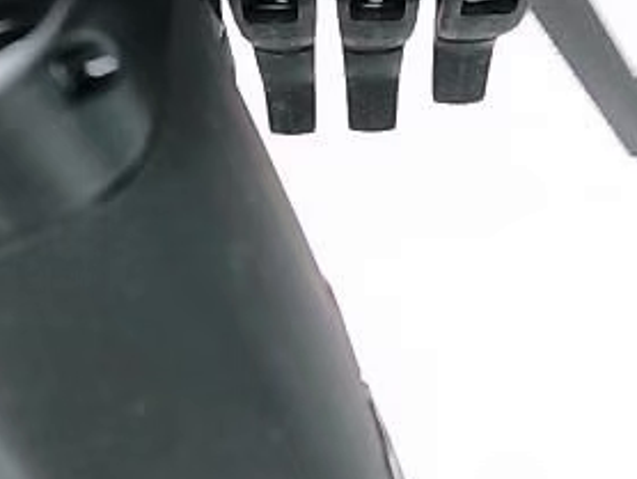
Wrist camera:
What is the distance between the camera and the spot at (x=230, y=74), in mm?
about 66 millimeters
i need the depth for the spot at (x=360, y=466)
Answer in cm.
about 8.0 centimeters
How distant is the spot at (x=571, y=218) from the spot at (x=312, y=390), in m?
about 0.559 meters
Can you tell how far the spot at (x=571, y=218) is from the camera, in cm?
about 58.9 centimeters
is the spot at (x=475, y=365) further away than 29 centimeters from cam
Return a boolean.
true
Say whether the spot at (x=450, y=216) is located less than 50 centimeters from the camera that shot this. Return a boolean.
false
